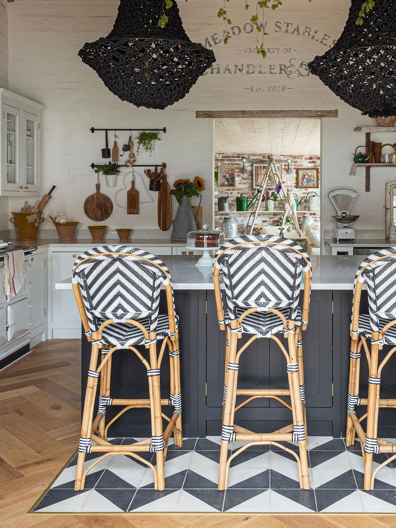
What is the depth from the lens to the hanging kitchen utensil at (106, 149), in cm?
552.3
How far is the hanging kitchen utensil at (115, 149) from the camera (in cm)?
552.7
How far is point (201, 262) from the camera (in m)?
3.053
